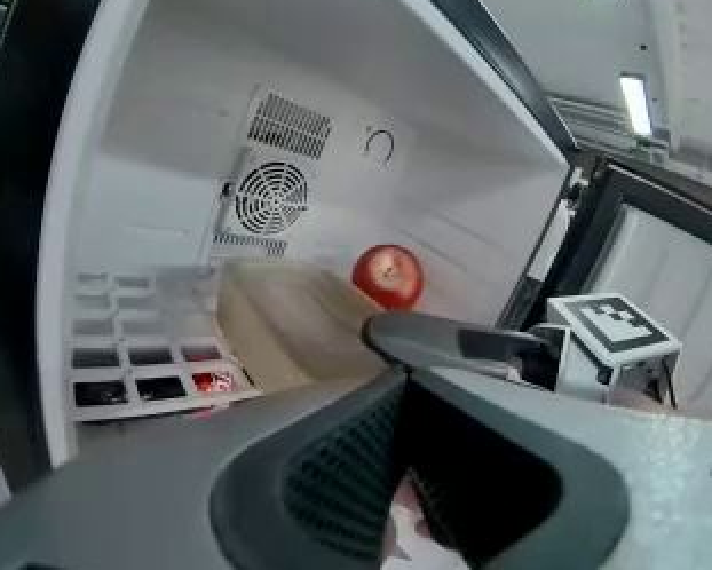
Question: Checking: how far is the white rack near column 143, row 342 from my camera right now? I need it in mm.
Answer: 226 mm

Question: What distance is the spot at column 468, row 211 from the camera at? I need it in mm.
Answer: 375 mm

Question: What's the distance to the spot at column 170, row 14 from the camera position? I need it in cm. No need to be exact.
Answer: 19 cm

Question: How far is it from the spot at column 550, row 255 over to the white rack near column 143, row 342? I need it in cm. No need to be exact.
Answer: 37 cm

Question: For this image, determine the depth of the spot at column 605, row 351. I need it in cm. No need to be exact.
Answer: 16 cm

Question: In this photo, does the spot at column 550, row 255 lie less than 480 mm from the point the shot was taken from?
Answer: Yes

